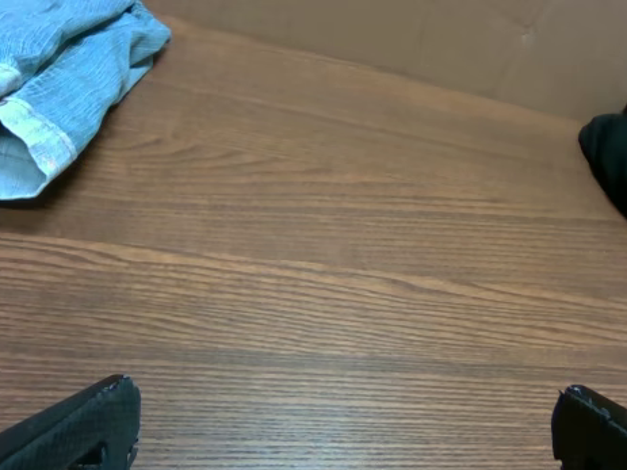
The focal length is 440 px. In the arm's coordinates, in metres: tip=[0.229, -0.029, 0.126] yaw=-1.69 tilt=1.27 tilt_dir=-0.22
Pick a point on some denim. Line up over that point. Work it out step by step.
Denim: pixel (27, 65)
Where the gripper would land: below the image
Offset right in the image ≈ -0.185 m
Offset up in the image ≈ 0.226 m
Image right, in the arm's axes = (cos(yaw), sin(yaw)) = (cos(-1.69), sin(-1.69)) = (-0.119, -0.993)
Image up, in the arm's axes = (-sin(yaw), cos(yaw)) = (0.993, -0.119)
Move = offset right · image right + offset up · image up = -0.185 · (-0.119, -0.993) + 0.226 · (0.993, -0.119) = (0.246, 0.157) m
Target = tip + move = (0.229, -0.029) + (0.246, 0.157) = (0.475, 0.128) m
Distance to move = √(0.246² + 0.157²) = 0.292 m
Lined up before the move (within 0.02 m)? 0.292 ≥ 0.02, so no
